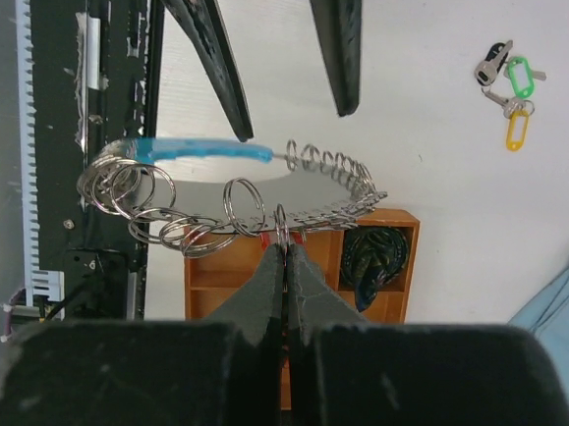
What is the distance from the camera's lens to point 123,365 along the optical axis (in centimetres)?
3.3

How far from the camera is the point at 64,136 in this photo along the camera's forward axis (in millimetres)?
415

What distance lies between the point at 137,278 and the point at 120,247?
44 mm

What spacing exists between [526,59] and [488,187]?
152 mm

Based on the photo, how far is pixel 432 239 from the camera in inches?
19.15

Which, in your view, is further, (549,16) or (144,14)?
(549,16)

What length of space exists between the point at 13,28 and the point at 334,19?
42.4 cm

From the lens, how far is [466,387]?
0.031m

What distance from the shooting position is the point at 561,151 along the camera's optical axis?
18.26 inches

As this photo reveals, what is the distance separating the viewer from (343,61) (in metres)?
0.104

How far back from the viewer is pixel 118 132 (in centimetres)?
42.0

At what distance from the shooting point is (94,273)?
0.460 m

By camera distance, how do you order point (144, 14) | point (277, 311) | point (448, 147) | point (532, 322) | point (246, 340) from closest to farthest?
point (246, 340) → point (277, 311) → point (144, 14) → point (448, 147) → point (532, 322)

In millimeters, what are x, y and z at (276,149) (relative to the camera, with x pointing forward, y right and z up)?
(440, -9, 73)

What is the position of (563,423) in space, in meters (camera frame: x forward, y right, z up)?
(0.030, 0.022, -0.017)

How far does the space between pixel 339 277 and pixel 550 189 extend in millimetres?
297

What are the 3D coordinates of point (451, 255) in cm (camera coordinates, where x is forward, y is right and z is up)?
(49.5, 21.8, -5.6)

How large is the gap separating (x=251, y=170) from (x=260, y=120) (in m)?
0.059

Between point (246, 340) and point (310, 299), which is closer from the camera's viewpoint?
point (246, 340)

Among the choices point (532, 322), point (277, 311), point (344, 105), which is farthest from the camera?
point (532, 322)

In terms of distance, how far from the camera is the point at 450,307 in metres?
0.518

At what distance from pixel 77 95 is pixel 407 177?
1.246 ft

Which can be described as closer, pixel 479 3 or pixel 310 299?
pixel 310 299
